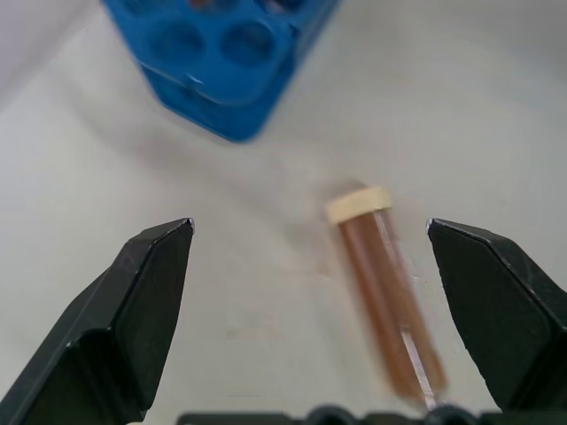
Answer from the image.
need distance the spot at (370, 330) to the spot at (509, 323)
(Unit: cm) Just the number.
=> 12.5
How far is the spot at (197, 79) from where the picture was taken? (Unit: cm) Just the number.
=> 17.6
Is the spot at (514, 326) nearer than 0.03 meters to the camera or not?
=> No
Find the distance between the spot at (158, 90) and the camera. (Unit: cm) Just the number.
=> 21.0
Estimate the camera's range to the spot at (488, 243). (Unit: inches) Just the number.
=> 3.0
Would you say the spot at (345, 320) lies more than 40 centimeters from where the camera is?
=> No
